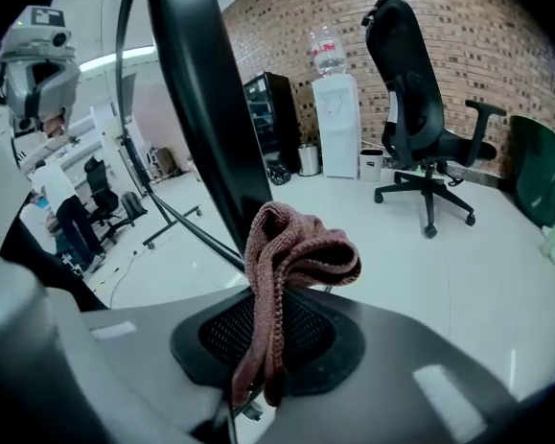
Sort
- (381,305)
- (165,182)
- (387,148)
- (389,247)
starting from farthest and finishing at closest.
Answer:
(165,182), (387,148), (389,247), (381,305)

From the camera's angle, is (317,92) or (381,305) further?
(317,92)

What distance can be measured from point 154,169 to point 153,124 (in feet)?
5.49

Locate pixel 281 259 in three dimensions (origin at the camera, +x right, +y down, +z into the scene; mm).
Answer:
(3, 25, 97)

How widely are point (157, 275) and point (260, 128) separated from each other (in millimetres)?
1484

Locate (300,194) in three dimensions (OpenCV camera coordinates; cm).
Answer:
(18.2, -21.8, 112.5)

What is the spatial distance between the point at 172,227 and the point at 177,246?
1.268 ft

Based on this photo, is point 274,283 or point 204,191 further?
point 204,191

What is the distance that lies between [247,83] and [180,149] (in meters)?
3.29

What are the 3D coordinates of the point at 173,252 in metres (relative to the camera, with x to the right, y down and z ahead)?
(-0.719, 0.220, 0.858)

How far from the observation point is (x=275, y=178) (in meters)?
1.34

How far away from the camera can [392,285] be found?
443 mm

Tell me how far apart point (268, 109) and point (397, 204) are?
125.2 cm

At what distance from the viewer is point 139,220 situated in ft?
5.33

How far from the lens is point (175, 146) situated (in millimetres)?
3251

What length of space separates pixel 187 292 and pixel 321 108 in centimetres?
146.5

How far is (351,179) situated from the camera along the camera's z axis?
1142mm

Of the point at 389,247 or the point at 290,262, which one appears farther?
the point at 389,247

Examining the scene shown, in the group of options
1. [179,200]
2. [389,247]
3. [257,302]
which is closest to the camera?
[257,302]

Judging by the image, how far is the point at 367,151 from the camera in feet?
3.48

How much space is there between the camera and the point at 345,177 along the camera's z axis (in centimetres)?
118.4

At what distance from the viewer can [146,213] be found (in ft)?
5.77

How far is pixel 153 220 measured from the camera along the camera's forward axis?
144.3cm
